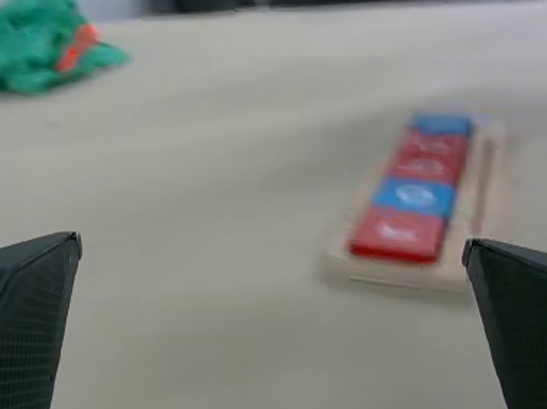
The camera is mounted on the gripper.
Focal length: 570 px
At which pixel can you see any blocks, and how far away, in cm?
420,179, 26.0 centimetres

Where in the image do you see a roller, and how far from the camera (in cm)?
not in view

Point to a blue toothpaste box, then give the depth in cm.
not in view

